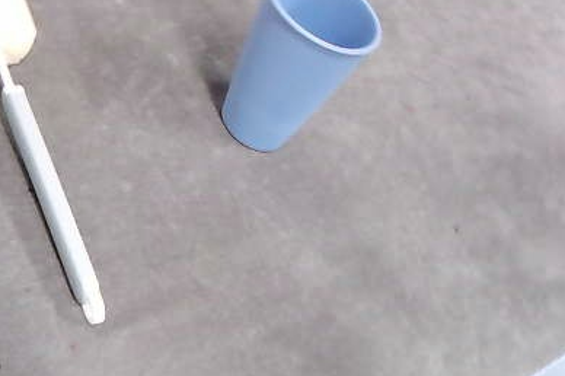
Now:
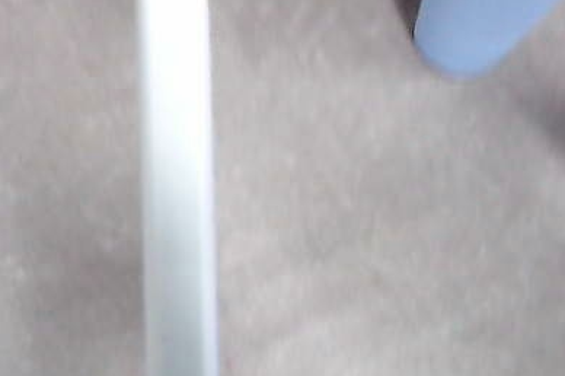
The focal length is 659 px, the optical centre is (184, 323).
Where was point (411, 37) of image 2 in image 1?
[219, 115]
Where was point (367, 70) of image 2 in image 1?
[187, 132]
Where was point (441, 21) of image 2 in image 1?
[247, 100]
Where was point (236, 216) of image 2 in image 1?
[81, 225]
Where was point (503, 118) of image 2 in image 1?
[287, 185]
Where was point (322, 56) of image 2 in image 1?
[152, 114]
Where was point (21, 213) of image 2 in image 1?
out of view
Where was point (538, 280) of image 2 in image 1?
[315, 303]
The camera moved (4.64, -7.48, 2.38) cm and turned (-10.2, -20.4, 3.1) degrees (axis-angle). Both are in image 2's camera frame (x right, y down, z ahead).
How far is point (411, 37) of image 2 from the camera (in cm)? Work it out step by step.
In image 1: (219, 115)
Lens distortion: small
Without the rotation = (219, 115) rotated by (10.2, 20.4, -3.1) degrees = (467, -59)
Parallax in y = -59 - 37 = -96 px
Pixels from centre = -59 - 323 = -382 px
Depth = (focal length * move down - pixels from centre * move ahead) / parallax = (659 * (-7.48) - (-382) * 2.38) / (-96) = (-4929.32 - (-909.16)) / (-96) = -4020.16 / (-96) = 41.9 cm
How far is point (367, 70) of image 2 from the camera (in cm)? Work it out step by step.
In image 1: (187, 132)
Lens distortion: small
Without the rotation = (187, 132) rotated by (10.2, 20.4, -3.1) degrees = (427, -30)
Parallax in y = -30 - 70 = -100 px
Pixels from centre = -30 - 323 = -353 px
Depth = (focal length * move down - pixels from centre * move ahead) / parallax = (659 * (-7.48) - (-353) * 2.38) / (-100) = (-4929.32 - (-840.14)) / (-100) = -4089.18 / (-100) = 40.9 cm
